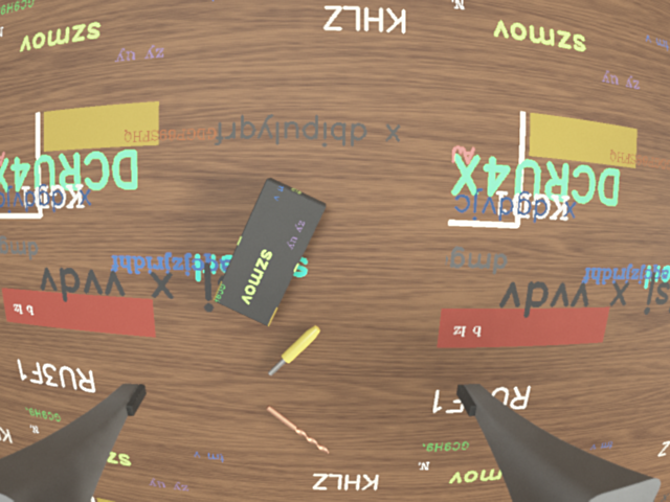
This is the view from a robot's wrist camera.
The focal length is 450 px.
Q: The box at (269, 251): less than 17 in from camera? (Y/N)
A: Y.
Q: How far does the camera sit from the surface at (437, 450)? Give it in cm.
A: Close to 34.4 cm.
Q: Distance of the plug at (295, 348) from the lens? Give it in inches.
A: It's 12.4 in away.
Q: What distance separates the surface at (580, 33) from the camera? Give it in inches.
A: It's roughly 11.0 in from the lens.
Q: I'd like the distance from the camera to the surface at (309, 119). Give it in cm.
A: It's roughly 29.0 cm from the lens.
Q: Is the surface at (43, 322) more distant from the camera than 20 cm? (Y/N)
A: Y.
